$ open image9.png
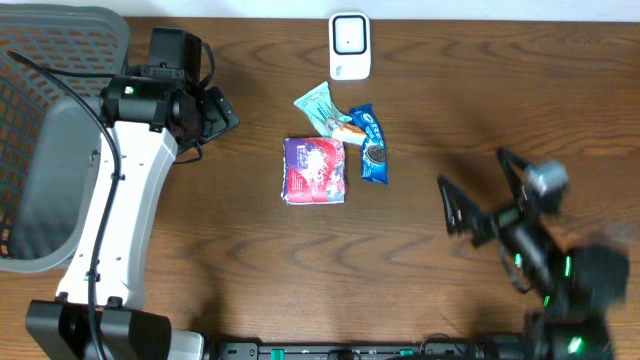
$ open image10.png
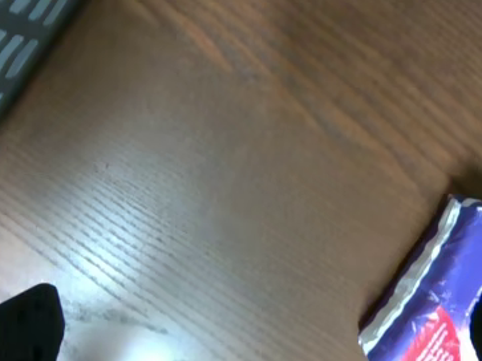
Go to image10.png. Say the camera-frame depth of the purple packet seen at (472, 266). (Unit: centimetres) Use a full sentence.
From the lens, the purple packet seen at (472, 266) is about 26.8 centimeters away.
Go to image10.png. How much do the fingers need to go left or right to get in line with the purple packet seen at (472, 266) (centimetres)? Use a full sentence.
The lateral offset of the purple packet seen at (472, 266) from the gripper fingertips is 13.0 centimeters to the right.
